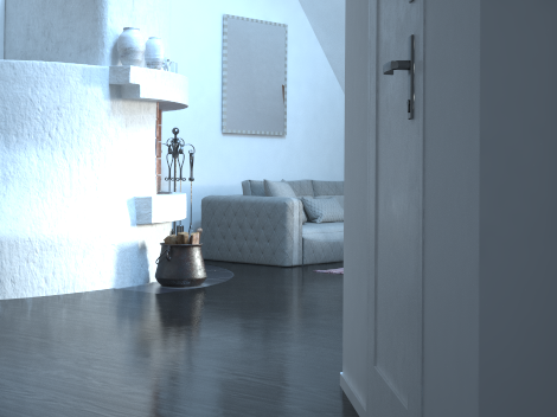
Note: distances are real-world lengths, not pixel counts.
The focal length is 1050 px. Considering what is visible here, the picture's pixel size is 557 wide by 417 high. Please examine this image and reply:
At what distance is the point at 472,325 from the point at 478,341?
5 cm

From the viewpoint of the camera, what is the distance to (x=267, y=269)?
907 centimetres

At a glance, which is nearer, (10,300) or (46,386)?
(46,386)

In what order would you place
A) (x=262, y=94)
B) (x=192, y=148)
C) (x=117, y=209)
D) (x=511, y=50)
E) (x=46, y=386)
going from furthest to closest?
1. (x=262, y=94)
2. (x=192, y=148)
3. (x=117, y=209)
4. (x=46, y=386)
5. (x=511, y=50)

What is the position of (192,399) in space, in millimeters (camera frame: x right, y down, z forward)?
(-318, 705, 3928)

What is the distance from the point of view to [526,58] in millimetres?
1923

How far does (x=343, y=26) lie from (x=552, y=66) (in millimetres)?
9506

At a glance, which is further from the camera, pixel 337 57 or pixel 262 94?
pixel 337 57

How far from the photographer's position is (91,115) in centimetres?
744

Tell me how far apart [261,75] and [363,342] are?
7.41 meters

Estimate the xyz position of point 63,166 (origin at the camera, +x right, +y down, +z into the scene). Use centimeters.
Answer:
(-149, -29, 727)

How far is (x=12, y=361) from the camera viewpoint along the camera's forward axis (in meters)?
4.64

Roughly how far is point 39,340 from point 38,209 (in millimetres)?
1991

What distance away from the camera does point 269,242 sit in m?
9.39

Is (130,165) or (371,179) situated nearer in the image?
(371,179)

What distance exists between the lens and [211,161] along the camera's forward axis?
10.4 meters

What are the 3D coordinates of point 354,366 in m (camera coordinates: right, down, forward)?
(0.28, 0.58, 3.88)

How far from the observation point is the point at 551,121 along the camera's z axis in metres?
1.89

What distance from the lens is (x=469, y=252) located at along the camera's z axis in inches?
81.6

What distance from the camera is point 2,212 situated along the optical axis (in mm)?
6891

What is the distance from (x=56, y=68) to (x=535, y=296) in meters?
5.81

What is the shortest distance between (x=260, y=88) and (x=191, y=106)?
3.24ft

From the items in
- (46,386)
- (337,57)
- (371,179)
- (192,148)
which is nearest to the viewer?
(371,179)
